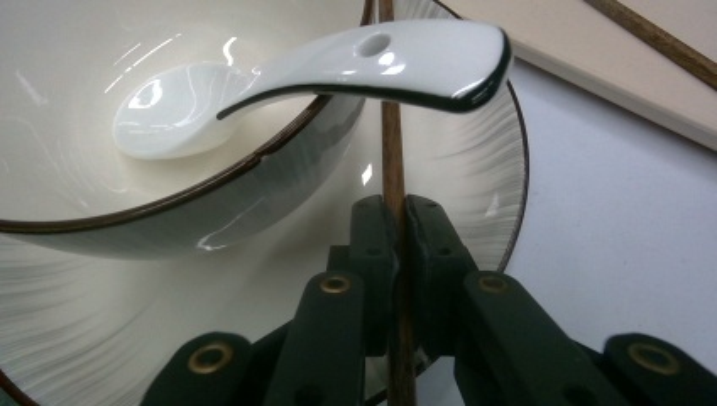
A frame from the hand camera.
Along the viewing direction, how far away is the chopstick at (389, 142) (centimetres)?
11.2 cm
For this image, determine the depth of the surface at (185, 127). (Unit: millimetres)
124 mm
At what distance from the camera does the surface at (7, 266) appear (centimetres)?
11.7 cm
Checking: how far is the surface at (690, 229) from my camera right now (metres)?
0.134 m
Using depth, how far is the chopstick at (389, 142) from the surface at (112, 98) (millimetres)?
99 mm
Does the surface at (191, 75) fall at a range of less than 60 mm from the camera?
no
